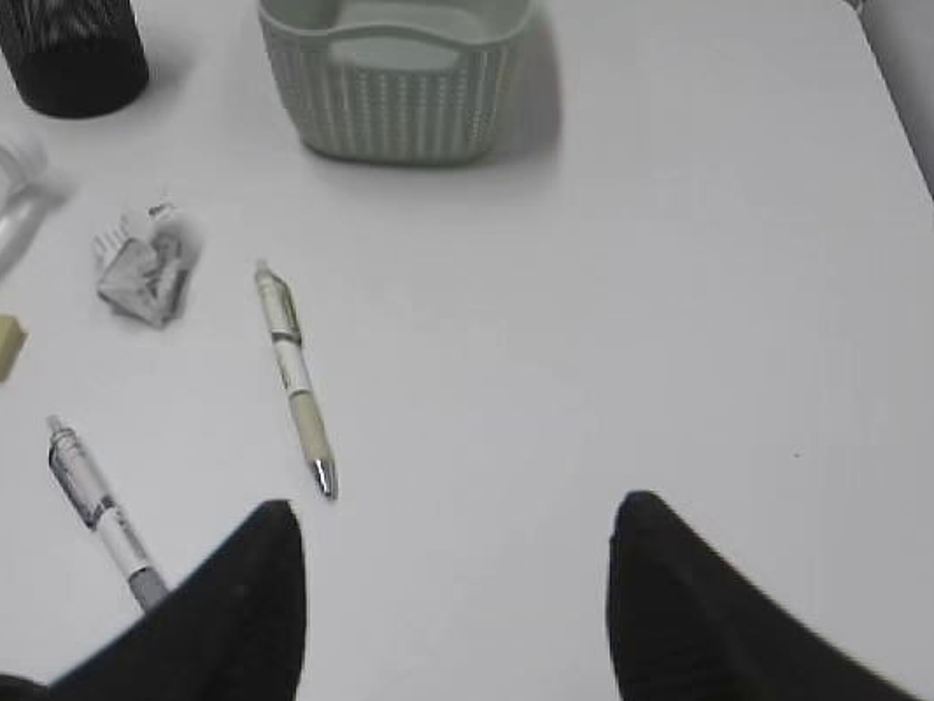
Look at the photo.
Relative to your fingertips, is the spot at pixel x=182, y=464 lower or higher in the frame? higher
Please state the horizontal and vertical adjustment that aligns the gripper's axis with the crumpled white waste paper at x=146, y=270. 14.8 centimeters left / 5.0 centimeters down
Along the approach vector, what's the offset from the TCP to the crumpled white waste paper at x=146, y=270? approximately 31.0 centimeters
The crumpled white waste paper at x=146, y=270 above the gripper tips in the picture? yes
